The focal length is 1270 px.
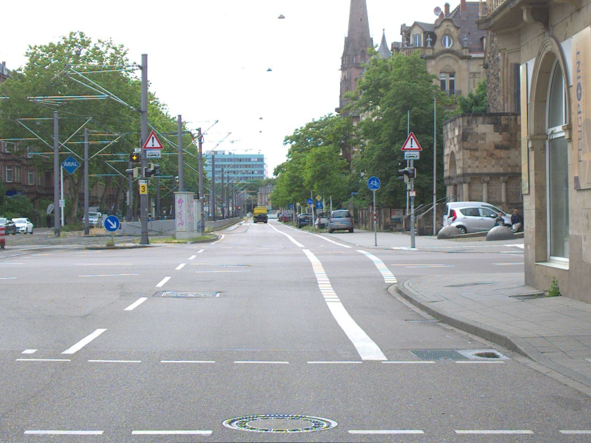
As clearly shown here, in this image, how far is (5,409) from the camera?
30.0 ft

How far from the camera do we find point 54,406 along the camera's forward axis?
30.8ft

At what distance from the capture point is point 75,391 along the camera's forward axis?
10.1 metres

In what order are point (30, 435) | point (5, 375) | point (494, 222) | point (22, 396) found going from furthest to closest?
point (494, 222) > point (5, 375) > point (22, 396) > point (30, 435)

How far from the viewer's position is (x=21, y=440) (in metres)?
8.05

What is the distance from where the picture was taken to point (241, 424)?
861cm

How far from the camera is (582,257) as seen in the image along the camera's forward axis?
18660mm

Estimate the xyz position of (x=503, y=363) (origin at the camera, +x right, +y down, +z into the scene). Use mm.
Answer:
(2027, 1368, 12366)

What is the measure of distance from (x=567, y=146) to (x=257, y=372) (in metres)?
10.9

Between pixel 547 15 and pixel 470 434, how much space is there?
12653 mm

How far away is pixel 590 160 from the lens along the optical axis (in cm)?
1803

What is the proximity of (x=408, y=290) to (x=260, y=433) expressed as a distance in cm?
1547

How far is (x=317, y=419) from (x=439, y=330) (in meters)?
7.69

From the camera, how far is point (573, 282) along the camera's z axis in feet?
63.0

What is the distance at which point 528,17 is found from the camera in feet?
69.3

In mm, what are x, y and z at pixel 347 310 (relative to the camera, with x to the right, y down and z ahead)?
(816, 1390, 19975)

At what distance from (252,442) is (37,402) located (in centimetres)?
224

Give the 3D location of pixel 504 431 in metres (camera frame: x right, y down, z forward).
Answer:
(1.40, 1.39, 8.47)

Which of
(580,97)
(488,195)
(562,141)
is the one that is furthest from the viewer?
(488,195)

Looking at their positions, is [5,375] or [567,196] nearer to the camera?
[5,375]

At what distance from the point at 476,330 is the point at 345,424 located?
25.9ft

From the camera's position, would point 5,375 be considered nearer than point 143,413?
No

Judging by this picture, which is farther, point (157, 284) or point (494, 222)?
point (494, 222)
